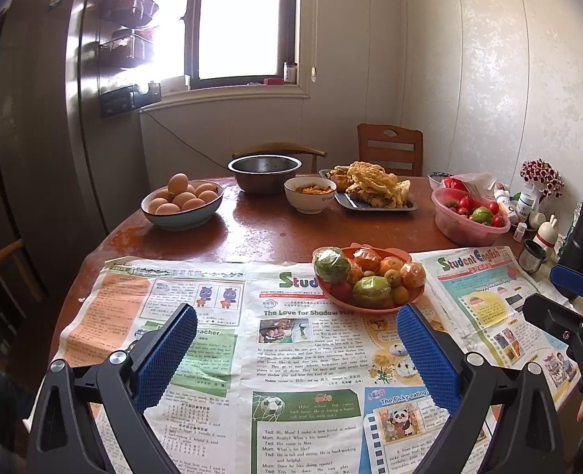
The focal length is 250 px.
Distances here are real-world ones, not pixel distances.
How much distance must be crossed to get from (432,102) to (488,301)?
4.007 feet

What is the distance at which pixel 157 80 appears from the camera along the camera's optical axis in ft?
3.302

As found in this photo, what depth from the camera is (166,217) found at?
423mm

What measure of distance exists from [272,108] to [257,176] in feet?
2.734

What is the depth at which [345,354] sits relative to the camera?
0.818 ft

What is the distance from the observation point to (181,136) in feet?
3.747

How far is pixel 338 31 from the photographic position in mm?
1006

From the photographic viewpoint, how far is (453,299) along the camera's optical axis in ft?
1.036

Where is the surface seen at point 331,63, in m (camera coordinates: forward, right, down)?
(1.112, 0.214, -0.957)

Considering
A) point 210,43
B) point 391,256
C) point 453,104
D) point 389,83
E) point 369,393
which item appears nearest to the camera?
point 369,393

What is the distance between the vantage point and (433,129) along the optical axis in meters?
1.108

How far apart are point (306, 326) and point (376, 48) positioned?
154.7 centimetres

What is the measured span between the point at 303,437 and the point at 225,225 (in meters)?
0.408

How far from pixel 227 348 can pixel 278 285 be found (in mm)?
118

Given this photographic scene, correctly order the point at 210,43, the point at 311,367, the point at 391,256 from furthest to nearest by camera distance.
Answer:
1. the point at 210,43
2. the point at 391,256
3. the point at 311,367

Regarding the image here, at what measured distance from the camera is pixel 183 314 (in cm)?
9.1

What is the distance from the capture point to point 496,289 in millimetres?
323

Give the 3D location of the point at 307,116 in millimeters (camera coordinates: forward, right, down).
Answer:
(1260, 87, -665)

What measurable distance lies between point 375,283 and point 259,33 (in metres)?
1.426

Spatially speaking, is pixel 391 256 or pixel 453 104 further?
pixel 453 104

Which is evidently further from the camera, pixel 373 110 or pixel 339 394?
pixel 373 110

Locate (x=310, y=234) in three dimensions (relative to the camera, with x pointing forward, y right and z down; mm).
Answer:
(470, 36, -4)

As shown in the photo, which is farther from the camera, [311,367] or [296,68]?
[296,68]
